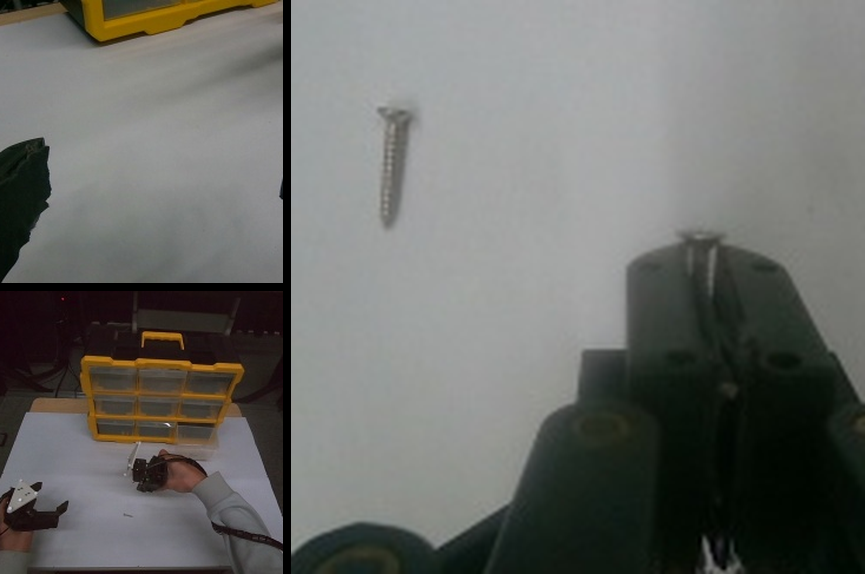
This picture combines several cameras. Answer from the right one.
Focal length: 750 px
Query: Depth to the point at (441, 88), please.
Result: 15.9 centimetres
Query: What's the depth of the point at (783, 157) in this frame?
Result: 15.8 centimetres
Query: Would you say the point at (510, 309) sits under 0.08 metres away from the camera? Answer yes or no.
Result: no
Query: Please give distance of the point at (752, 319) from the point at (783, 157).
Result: 8.2 centimetres
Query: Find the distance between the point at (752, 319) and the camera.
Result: 8.6 centimetres
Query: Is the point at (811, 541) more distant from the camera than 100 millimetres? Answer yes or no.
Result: no
